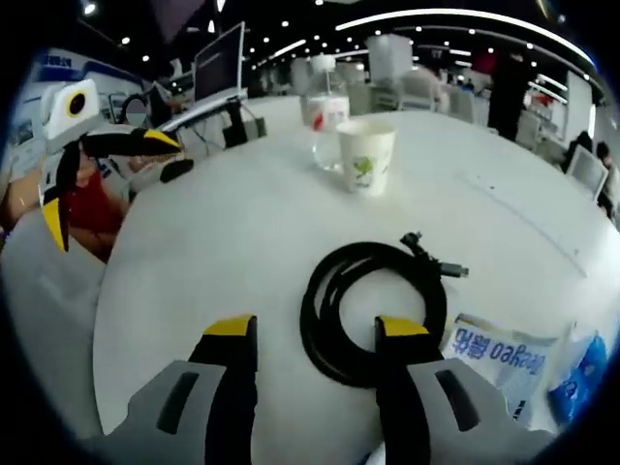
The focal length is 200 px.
What distance is the point at (228, 238) from the camera at? Measure in cm. Tell me briefly.

21.2 centimetres, roughly.

Based on this photo, what's the distance between the point at (293, 294) and the point at (317, 375)? Measure in cm. Tell me briefly.

Estimated: 6.5 centimetres.

Ranking the point at (345, 204) and the point at (382, 277) by distance from the camera, which comes out farther? Answer in a sentence.

The point at (345, 204) is further.

What distance is the point at (317, 375) from the camera at? Measure in cm. Tell me briefly.

Looks like 10.3 centimetres.

